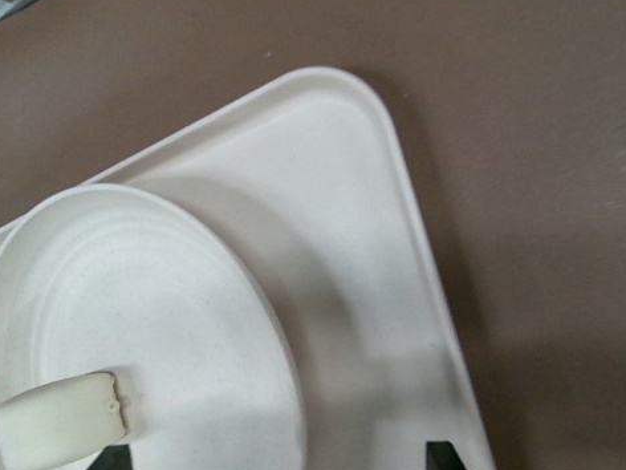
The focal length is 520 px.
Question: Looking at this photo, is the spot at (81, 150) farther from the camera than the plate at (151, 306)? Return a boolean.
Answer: True

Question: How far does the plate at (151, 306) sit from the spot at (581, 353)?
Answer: 171 mm

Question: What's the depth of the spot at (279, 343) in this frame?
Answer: 196 mm

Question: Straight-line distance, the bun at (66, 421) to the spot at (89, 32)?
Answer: 185 mm

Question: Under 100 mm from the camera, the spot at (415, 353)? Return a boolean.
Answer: False

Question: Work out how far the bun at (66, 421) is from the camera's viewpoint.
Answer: 216 mm

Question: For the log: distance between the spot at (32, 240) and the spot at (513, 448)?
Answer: 225 mm

